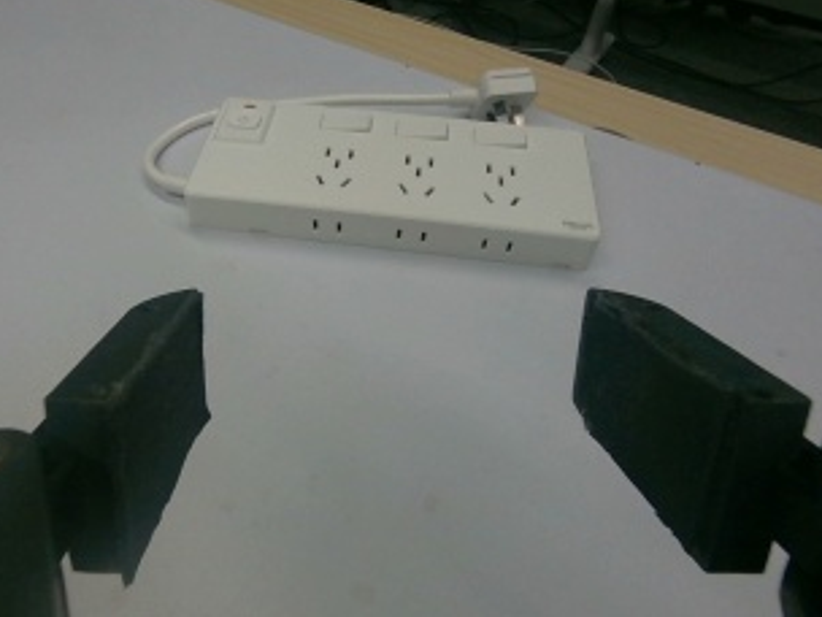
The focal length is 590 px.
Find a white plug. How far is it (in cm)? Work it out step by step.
Position in the image: (506, 87)
Edges: (479, 96), (534, 96)
Size in pixels = 534 - 479 = 55 px
True size ≈ 3.5 cm
Depth = focal length * true size / size in pixels = 590 * 3.5 / 55 = 37.5 cm
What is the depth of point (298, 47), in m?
0.439
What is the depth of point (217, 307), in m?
0.290
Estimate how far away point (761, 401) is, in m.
0.065
